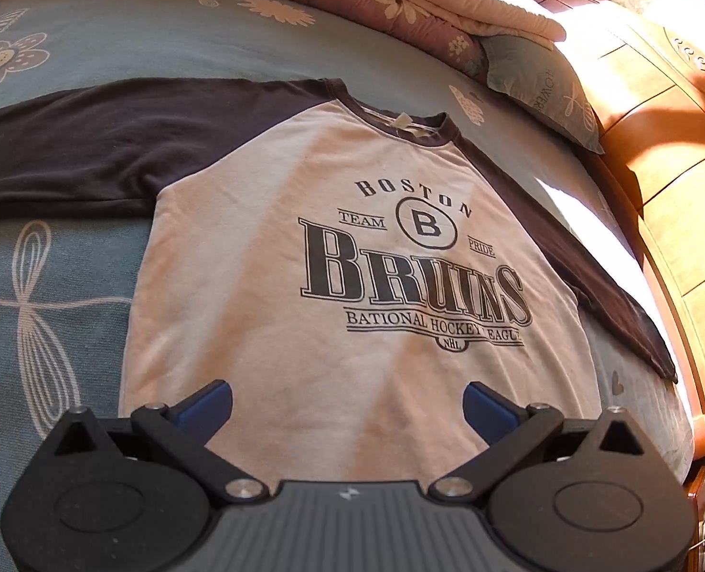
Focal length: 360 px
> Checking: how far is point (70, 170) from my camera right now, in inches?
7.0 inches.
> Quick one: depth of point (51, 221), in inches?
6.4 inches.
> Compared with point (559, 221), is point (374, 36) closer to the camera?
Nope.
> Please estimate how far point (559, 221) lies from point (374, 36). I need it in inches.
20.5 inches.
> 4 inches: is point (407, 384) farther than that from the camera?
Yep.
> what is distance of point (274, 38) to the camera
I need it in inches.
16.1 inches.
